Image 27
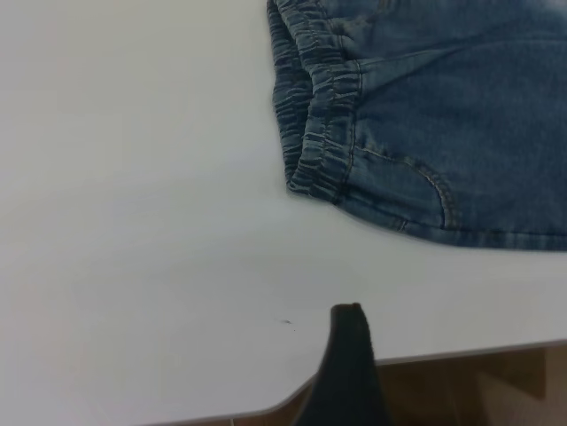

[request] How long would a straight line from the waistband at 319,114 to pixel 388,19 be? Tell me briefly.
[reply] It comes to 12.4 cm.
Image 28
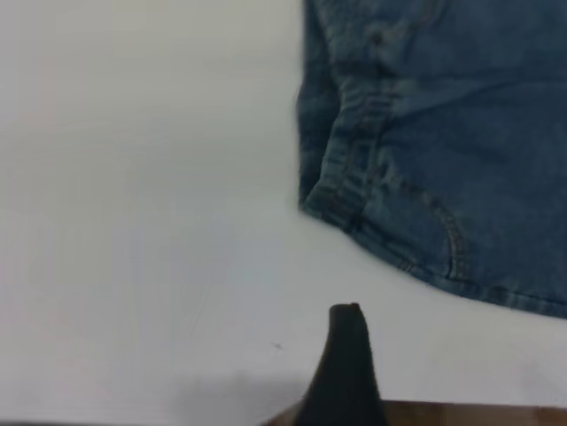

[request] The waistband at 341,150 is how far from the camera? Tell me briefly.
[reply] 40.9 cm.
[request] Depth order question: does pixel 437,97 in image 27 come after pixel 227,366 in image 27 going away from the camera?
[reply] Yes.
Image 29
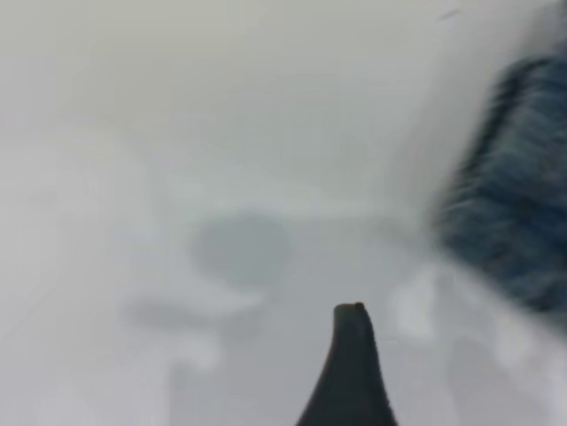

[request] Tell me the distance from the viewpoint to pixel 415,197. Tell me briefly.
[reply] Estimated at 21.8 cm.
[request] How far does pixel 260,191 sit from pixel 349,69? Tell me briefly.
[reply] I'd say 6.4 cm.
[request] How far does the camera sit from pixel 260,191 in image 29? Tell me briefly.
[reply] The depth is 21.0 cm.
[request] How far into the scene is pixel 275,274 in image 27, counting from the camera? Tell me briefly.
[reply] Approximately 42.3 cm.
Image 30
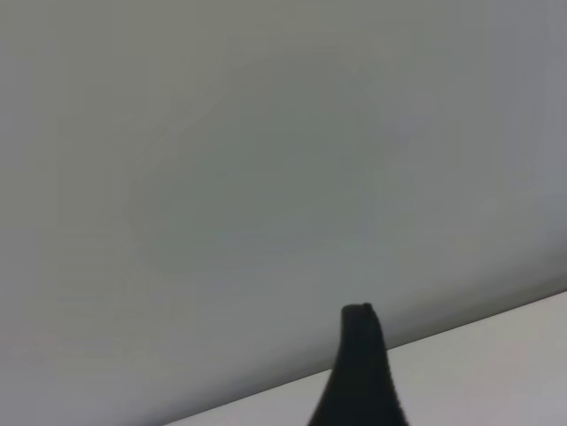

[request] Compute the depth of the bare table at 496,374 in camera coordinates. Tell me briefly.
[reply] About 50.4 cm from the camera.
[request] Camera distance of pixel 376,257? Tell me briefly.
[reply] It's about 54.8 cm away.
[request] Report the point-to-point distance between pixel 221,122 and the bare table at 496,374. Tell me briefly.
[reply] They're about 33.7 cm apart.
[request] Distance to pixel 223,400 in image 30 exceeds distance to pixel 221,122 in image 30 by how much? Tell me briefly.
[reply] 21.6 cm, approximately.
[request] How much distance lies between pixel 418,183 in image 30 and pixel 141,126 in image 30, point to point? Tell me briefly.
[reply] It comes to 24.9 cm.
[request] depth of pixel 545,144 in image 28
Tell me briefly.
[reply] It's 43.5 cm away.
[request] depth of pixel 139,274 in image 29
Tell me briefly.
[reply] 19.5 cm or so.
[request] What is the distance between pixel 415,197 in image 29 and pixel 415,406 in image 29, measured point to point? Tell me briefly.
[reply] About 7.9 cm apart.
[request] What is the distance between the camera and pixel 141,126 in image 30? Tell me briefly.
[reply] It's about 41.9 cm away.
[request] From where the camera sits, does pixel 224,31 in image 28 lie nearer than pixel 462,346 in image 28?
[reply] No.
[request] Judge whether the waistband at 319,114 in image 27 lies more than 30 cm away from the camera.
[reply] Yes.
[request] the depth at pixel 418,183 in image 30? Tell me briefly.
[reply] Roughly 50.0 cm.
